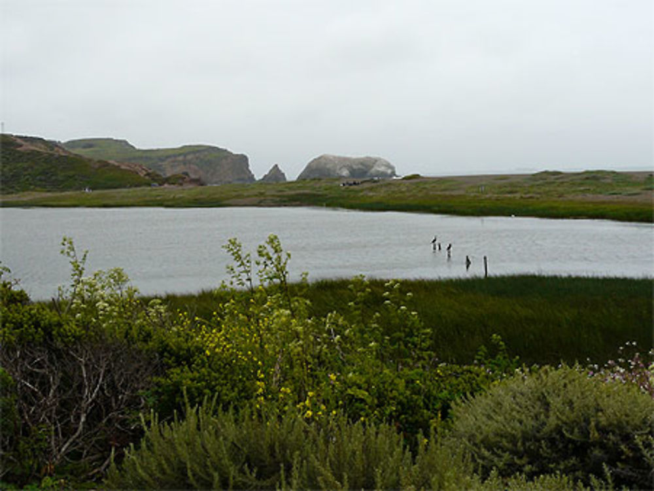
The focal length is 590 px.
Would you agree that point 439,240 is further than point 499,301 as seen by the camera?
Yes

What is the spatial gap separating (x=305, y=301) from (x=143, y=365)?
2.67m

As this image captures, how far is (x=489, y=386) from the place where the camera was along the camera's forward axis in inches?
305

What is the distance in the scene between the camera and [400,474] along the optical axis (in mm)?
3816

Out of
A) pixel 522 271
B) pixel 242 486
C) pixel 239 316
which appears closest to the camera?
pixel 242 486

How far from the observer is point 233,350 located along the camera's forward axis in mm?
8938

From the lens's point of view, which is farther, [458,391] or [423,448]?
[458,391]

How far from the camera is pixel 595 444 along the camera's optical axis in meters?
5.63

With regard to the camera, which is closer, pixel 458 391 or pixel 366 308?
pixel 458 391

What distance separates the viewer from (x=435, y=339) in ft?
48.1

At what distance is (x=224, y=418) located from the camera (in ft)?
14.9

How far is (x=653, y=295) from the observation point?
1875 centimetres

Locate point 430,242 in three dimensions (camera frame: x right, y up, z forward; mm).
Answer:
(7656, 193, 43469)

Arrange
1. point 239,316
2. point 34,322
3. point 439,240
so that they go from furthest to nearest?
1. point 439,240
2. point 239,316
3. point 34,322

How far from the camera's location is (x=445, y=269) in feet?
104

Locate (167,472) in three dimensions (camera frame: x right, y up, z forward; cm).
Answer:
(-111, -158, 410)

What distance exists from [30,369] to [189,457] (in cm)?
427

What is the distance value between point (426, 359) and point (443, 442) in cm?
401

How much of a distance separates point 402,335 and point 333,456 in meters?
5.32

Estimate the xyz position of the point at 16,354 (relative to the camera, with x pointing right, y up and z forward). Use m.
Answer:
(-3.95, -1.38, 7.47)

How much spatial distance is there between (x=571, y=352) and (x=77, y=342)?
36.1 feet

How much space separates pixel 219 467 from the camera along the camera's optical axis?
160 inches

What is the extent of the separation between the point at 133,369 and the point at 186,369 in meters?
0.67
